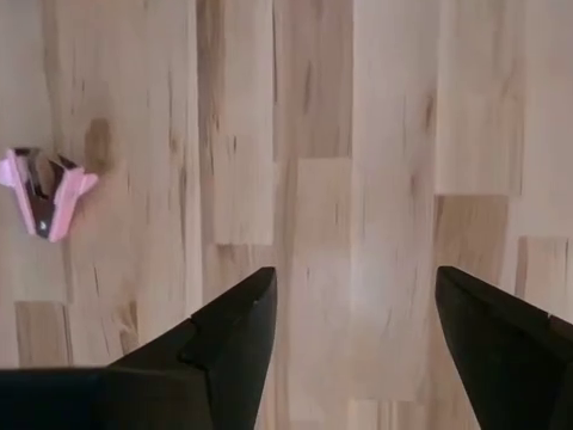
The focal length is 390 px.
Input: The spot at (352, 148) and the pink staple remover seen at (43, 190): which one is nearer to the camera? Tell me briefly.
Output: The spot at (352, 148), it seems.
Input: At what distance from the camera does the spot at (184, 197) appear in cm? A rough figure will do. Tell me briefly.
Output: About 23 cm.
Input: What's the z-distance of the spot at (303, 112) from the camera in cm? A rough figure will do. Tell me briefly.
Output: Around 21 cm.
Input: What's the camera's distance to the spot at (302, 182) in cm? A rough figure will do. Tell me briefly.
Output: The spot at (302, 182) sits about 22 cm away.
